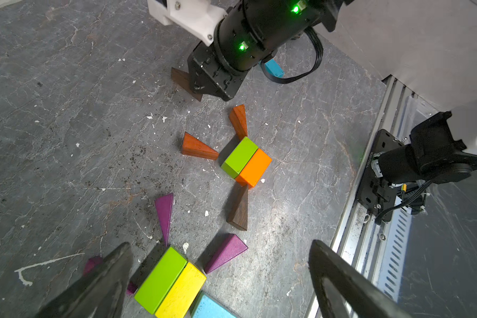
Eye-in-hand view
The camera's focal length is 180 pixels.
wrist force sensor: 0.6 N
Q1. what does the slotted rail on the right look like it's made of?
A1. Bare metal, likely aluminum

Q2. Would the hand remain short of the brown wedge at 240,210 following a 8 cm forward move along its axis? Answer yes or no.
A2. Yes.

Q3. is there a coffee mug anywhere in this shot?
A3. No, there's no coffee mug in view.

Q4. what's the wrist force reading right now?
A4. The wrist force sensor reads 0.6 N.

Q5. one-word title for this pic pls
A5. Blocks

